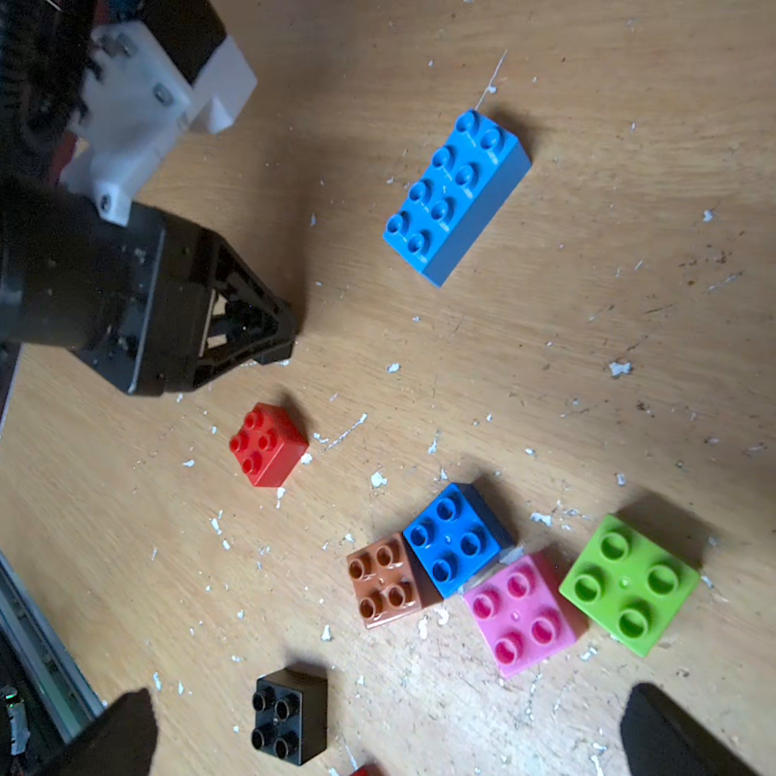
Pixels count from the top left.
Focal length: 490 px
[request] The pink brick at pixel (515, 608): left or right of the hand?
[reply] Right
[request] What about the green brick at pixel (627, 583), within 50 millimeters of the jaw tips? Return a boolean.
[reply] False
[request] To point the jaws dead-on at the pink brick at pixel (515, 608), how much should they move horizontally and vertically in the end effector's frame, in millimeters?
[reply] Right 50 millimeters, down 46 millimeters
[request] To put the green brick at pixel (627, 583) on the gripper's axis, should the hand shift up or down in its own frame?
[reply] Down
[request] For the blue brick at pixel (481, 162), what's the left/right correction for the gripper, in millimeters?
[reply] Right 43 millimeters
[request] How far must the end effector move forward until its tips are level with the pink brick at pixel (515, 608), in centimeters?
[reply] 7.3 centimeters
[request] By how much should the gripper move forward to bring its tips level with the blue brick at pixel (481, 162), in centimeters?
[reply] 17.3 centimeters
